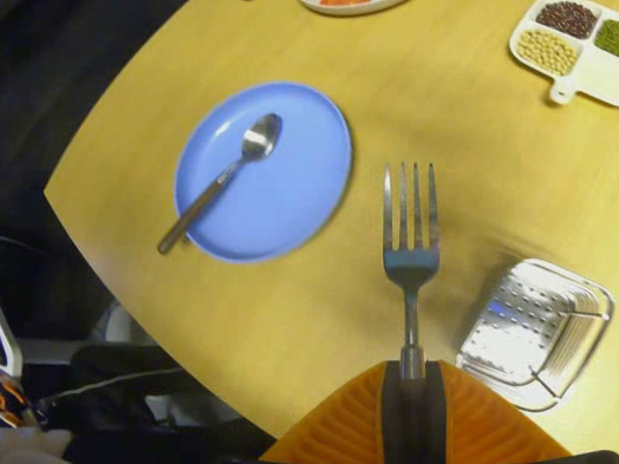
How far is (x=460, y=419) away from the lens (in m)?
0.091

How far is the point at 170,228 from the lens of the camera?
0.406 m

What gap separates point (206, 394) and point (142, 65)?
1000mm

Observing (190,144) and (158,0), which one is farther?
(158,0)

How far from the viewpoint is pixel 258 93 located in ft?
1.353

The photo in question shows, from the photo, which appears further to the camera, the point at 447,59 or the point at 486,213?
the point at 447,59

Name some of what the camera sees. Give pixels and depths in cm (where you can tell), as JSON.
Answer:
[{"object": "blue plate", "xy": [295, 187], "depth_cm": 38.2}, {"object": "wire cutlery holder", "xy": [535, 331]}, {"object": "metal fork", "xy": [411, 263]}, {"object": "metal spoon", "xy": [225, 178], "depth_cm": 40.5}]

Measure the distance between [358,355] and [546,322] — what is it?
164 millimetres

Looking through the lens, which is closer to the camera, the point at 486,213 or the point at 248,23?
the point at 486,213

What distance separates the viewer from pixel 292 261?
1.214ft

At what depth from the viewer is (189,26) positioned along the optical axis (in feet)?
1.802

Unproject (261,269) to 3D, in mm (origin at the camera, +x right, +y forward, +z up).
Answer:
(-49, 381, -42)

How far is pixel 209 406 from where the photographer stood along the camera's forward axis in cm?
105.1

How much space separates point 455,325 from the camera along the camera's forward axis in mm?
299

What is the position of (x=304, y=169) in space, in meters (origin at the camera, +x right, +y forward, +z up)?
(-0.007, 0.383, 0.071)

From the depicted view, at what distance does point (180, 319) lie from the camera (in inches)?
16.28

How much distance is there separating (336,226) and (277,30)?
0.335 meters

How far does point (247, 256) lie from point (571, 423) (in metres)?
0.345
